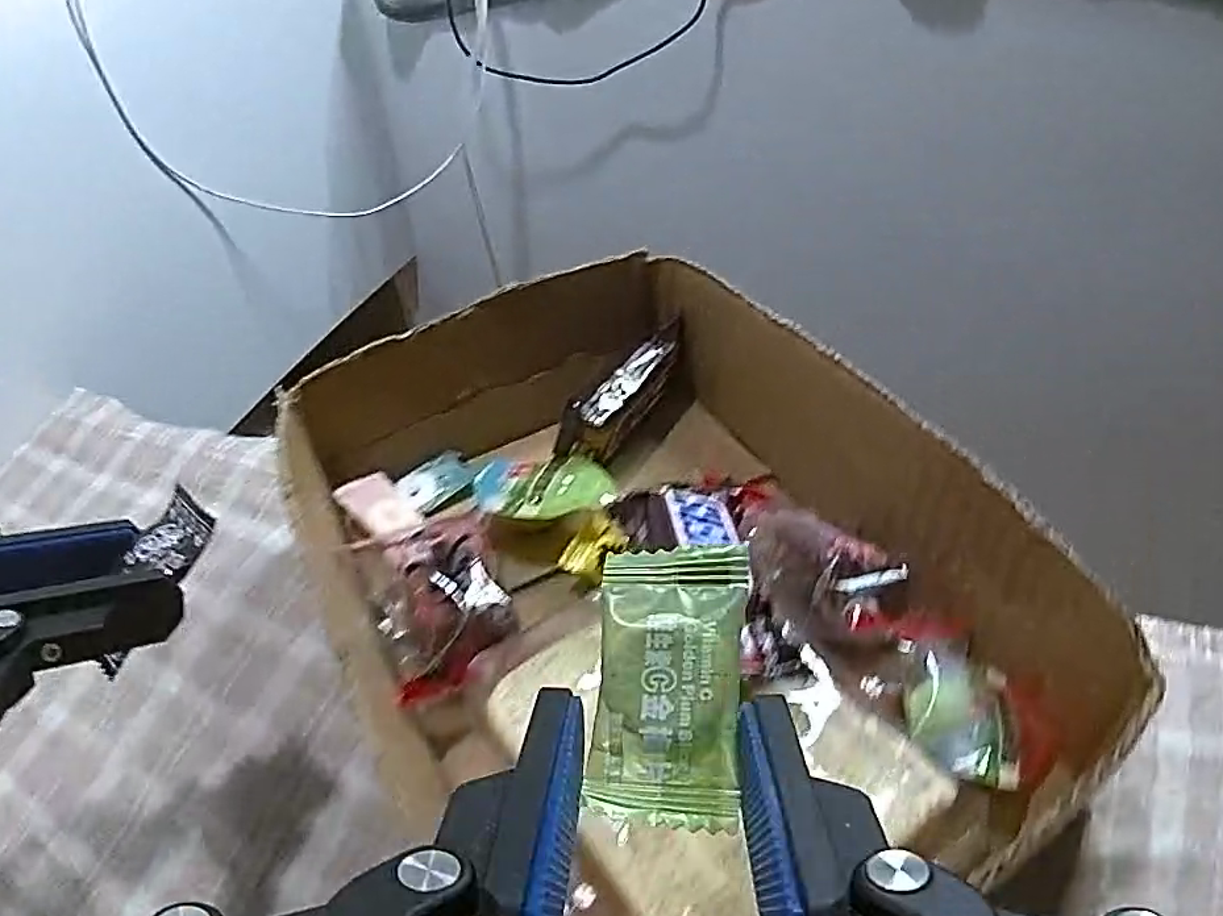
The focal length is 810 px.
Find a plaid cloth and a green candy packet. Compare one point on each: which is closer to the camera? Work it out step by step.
Plaid cloth: pixel (209, 746), depth ≈ 24.5 cm
Green candy packet: pixel (662, 763), depth ≈ 11.8 cm
Comparison: 11.8 < 24.5
Closer: green candy packet
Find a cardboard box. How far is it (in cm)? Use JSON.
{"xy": [481, 383], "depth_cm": 32.3}
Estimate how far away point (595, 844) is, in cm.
17.6
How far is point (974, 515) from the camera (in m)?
0.22
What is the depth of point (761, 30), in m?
0.52
